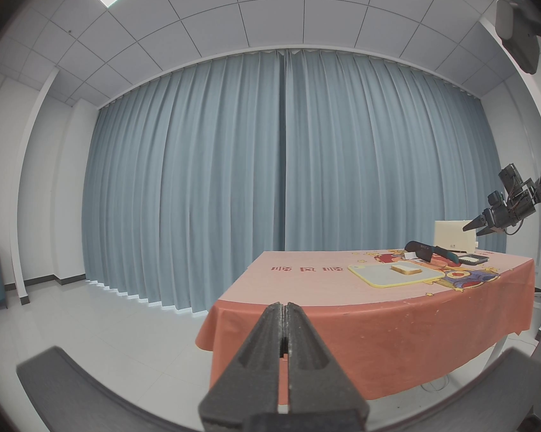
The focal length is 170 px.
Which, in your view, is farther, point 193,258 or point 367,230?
point 193,258

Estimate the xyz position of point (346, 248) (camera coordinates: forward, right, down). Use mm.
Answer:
(1266, 620, 262)

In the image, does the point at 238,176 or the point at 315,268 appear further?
the point at 238,176

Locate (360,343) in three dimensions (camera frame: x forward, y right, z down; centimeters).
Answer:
(22.4, 16.1, 22.9)

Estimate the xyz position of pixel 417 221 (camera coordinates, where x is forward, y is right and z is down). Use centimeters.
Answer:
(119.9, 134.4, 3.5)

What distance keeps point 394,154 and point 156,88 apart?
2.873 meters

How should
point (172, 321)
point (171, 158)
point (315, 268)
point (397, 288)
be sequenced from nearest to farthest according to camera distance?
point (397, 288) → point (315, 268) → point (172, 321) → point (171, 158)

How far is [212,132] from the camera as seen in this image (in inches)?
56.66

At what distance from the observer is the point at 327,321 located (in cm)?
23.9

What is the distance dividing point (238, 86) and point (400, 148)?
1682mm

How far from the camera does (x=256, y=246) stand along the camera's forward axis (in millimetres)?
1348

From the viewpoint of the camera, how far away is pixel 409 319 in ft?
0.703

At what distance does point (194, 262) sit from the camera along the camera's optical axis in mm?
1447

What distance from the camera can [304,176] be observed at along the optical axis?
134.1 cm

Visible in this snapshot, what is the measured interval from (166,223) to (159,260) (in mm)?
387

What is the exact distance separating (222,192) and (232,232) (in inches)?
14.25

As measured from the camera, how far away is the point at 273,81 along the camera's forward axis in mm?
1393

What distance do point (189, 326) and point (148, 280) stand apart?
730 mm

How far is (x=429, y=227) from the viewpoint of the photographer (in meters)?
1.177

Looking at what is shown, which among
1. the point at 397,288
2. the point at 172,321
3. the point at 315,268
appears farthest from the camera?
the point at 172,321

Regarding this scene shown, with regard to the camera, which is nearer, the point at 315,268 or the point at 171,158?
the point at 315,268

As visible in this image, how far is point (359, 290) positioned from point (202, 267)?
4.756 ft

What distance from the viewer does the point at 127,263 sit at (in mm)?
1548
